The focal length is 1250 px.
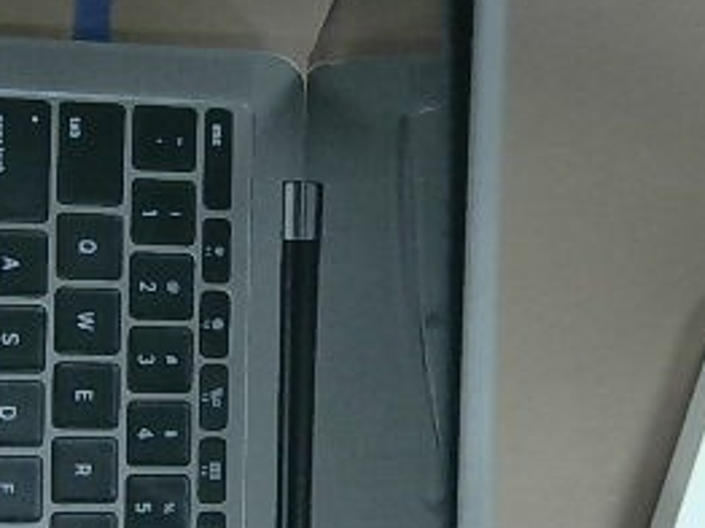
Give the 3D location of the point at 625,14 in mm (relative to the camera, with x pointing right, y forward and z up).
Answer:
(81, 375, 73)

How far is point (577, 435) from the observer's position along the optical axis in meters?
0.362

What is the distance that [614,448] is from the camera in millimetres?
364

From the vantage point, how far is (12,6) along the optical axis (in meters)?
0.335

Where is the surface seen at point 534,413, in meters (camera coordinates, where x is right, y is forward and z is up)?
(0.052, 0.359, -0.043)

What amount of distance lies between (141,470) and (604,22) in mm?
186

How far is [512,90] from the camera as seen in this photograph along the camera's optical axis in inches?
14.37

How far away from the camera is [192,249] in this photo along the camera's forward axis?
13.18 inches

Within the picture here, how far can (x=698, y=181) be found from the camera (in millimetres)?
376

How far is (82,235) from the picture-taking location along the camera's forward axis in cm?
32.8

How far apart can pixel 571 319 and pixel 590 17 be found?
8.9 cm

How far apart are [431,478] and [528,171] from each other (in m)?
0.240

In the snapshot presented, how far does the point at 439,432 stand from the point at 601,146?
255 mm

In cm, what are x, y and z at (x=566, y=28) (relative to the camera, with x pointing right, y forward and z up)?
(6.2, 37.0, 6.9)

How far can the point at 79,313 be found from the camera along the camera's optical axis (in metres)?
0.326

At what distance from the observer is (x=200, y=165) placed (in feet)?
1.106

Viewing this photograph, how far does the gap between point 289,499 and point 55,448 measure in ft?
0.207

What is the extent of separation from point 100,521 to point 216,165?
0.323ft
